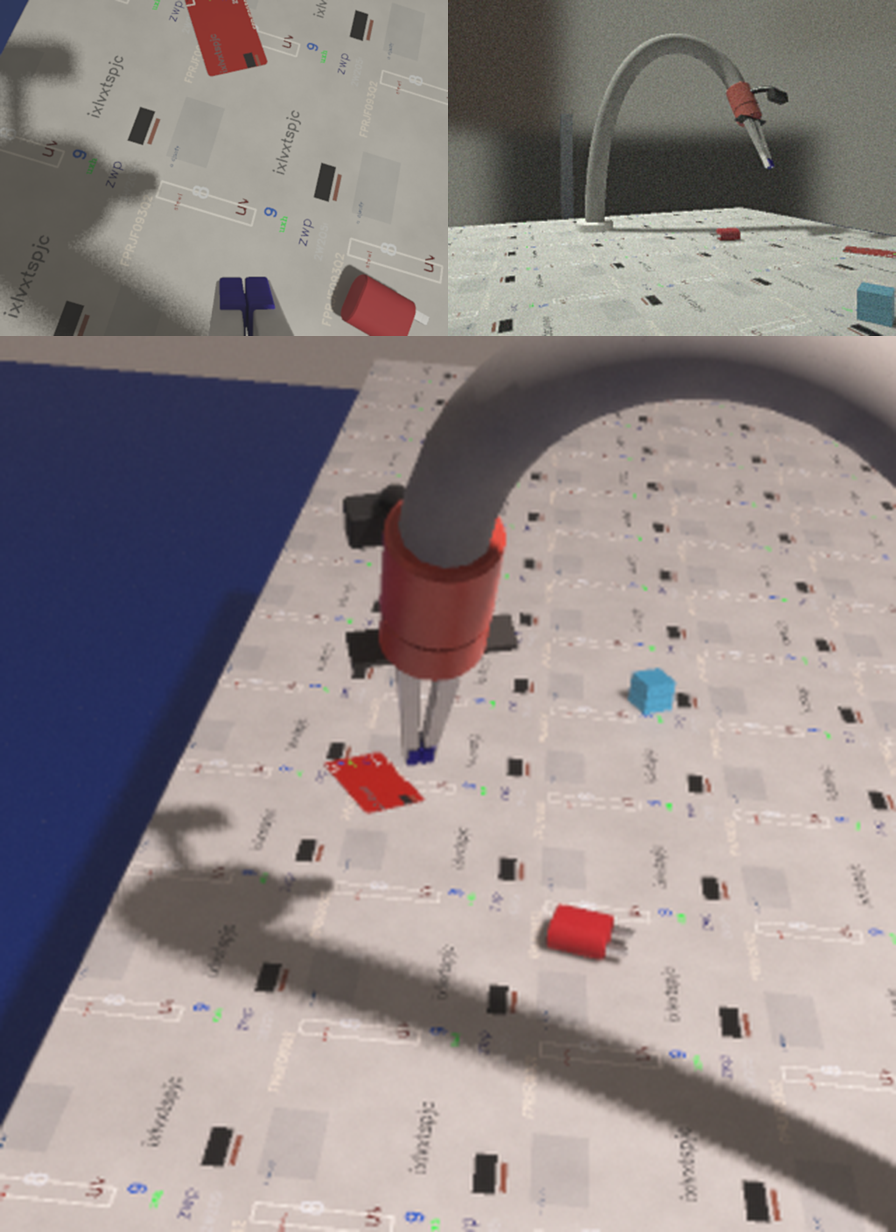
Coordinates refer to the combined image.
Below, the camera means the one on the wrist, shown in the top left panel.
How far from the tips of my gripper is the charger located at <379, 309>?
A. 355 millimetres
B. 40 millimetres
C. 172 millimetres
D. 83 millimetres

C. 172 millimetres

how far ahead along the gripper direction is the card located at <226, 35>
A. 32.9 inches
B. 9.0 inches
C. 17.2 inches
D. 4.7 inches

B. 9.0 inches

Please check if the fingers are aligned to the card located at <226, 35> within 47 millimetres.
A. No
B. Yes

A. No

